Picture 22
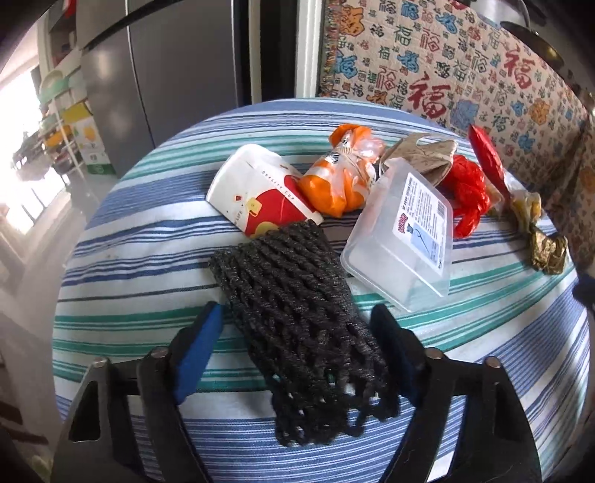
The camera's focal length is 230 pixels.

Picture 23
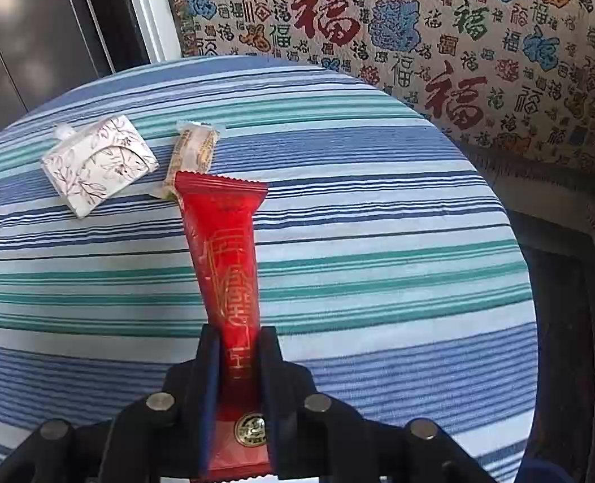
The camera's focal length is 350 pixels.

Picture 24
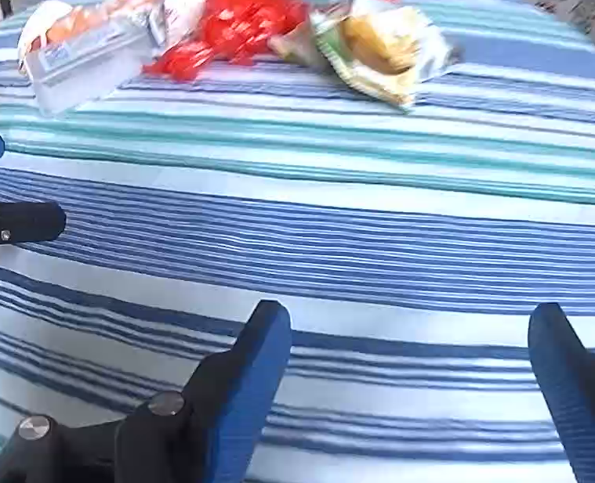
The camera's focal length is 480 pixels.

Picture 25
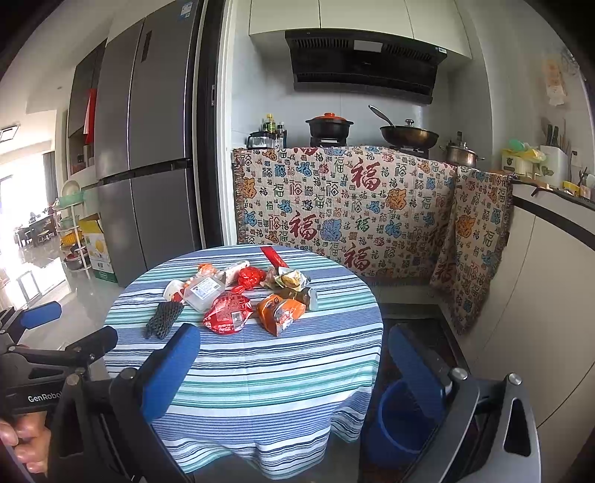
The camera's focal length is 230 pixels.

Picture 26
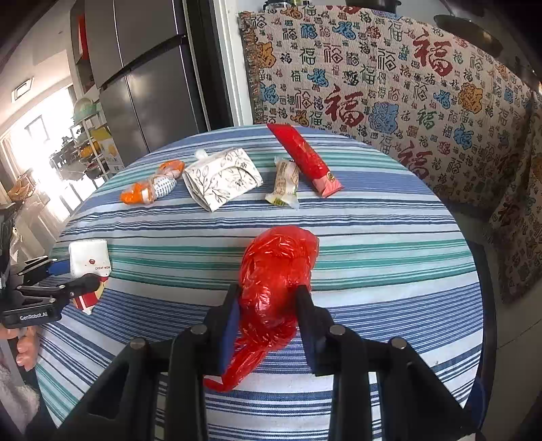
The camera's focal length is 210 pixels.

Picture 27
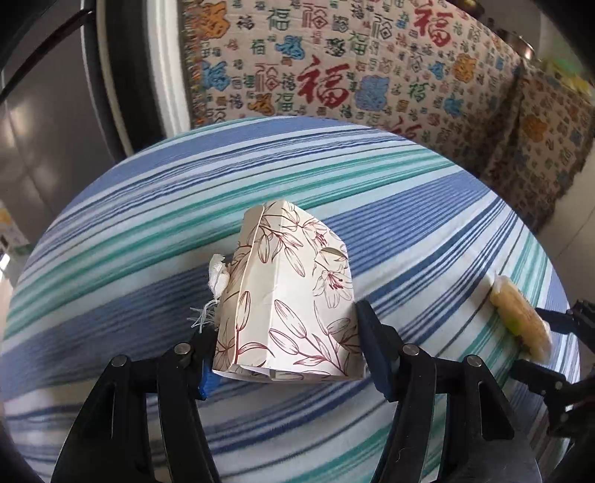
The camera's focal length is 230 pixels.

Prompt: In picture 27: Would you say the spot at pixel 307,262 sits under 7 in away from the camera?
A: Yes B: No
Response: A

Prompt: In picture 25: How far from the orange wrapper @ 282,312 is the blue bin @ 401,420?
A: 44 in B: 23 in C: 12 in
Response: B

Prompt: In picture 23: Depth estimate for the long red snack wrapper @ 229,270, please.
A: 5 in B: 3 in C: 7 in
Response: A

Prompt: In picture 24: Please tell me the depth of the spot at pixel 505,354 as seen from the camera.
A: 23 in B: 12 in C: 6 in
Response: C

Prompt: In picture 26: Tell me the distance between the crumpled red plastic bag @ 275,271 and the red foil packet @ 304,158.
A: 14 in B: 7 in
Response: B

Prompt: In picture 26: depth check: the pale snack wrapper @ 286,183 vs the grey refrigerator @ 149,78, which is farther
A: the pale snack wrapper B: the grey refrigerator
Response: B

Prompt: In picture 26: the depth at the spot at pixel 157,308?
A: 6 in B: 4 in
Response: A

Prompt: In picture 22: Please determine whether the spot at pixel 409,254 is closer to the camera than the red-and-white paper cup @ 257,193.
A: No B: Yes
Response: B

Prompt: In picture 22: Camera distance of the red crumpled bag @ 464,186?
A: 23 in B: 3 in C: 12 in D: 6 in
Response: D

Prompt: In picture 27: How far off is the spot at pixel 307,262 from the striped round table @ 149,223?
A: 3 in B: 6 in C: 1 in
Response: B

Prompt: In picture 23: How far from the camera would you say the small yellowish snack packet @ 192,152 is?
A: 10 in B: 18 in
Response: A

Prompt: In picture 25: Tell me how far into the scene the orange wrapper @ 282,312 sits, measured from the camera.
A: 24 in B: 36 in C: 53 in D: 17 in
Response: D

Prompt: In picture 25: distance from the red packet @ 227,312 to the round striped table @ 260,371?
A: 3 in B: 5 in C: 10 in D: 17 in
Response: B

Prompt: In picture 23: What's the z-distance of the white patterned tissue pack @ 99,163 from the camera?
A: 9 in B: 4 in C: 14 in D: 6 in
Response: A

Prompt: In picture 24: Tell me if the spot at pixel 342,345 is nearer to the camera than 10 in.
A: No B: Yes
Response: B

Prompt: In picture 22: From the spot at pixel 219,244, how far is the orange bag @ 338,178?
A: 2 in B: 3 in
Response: B

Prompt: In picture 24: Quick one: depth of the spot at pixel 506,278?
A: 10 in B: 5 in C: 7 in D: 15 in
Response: C

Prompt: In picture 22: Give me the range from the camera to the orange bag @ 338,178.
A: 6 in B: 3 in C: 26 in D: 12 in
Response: A

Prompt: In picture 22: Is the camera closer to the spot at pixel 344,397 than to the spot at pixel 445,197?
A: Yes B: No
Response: A

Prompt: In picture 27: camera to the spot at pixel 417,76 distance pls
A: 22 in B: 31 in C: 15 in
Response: C

